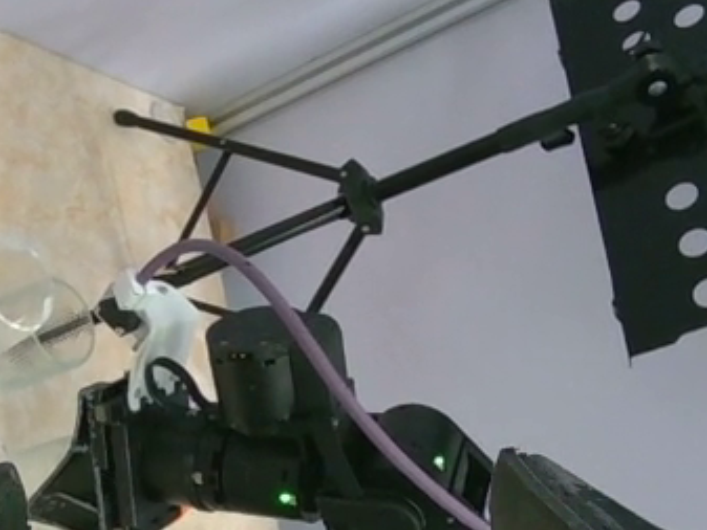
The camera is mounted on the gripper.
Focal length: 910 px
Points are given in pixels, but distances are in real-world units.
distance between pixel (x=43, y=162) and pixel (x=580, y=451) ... 60 centimeters
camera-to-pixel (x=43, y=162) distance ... 85 centimeters
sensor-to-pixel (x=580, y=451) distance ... 93 centimeters
